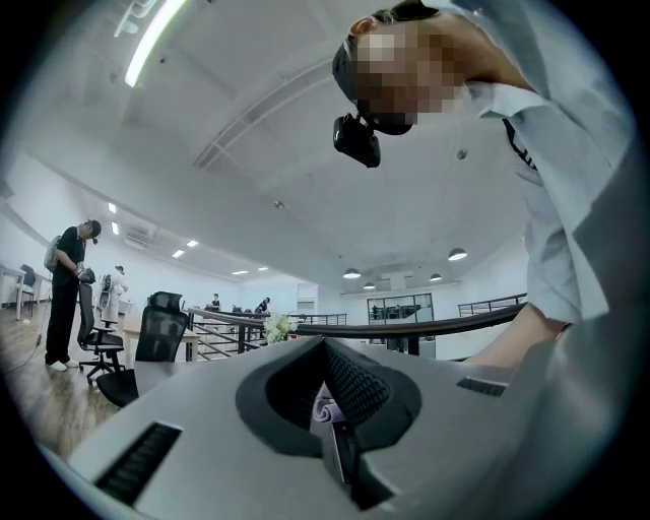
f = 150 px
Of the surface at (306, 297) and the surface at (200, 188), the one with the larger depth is the surface at (306, 297).
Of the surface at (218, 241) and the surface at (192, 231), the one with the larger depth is the surface at (218, 241).
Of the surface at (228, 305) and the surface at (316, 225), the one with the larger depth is the surface at (228, 305).
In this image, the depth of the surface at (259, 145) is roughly 2.1 m.
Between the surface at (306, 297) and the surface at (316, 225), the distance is 2.7 m.
